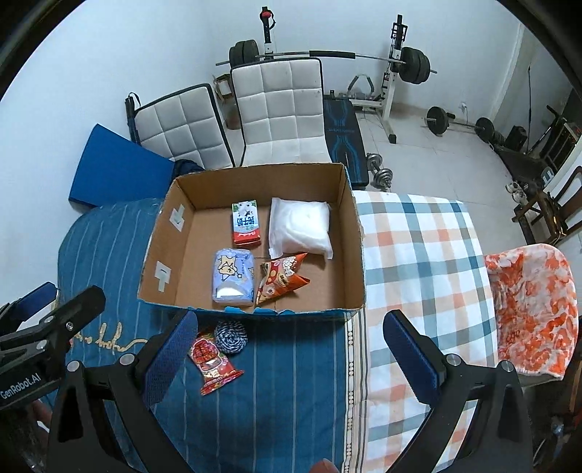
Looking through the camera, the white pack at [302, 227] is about 15 inches away.
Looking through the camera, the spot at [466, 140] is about 64 inches away.
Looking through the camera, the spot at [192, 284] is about 16 inches away.
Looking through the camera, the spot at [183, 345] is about 4 inches away.
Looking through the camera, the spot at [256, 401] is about 12 inches away.
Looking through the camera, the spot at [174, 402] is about 12 inches away.
